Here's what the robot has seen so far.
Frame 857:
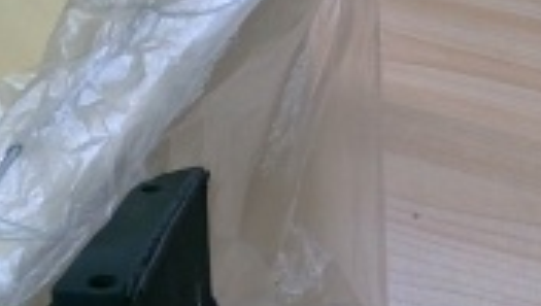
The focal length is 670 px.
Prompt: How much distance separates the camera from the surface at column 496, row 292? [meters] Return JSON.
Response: {"estimate_m": 0.231}

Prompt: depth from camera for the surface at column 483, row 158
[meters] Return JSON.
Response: {"estimate_m": 0.268}

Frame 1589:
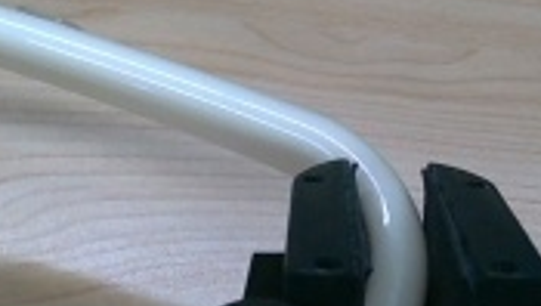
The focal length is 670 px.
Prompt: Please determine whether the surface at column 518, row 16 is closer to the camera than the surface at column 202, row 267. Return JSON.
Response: {"estimate": false}

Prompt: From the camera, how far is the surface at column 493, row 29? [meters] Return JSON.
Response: {"estimate_m": 0.226}

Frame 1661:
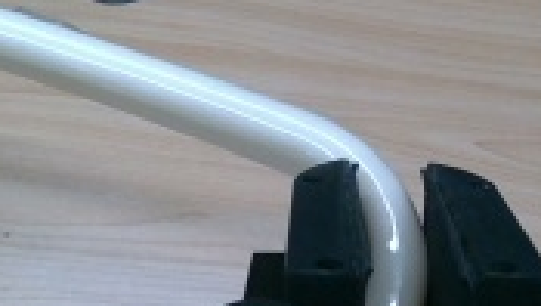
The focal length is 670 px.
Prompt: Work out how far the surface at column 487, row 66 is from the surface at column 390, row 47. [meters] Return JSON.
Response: {"estimate_m": 0.051}

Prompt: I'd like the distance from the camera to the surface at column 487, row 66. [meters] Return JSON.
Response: {"estimate_m": 0.345}

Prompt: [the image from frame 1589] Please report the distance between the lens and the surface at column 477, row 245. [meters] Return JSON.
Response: {"estimate_m": 0.078}

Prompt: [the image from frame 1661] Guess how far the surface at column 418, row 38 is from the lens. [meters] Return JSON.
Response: {"estimate_m": 0.359}

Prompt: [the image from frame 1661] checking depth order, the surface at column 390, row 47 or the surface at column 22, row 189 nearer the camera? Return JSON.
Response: {"estimate": "surface at column 22, row 189"}

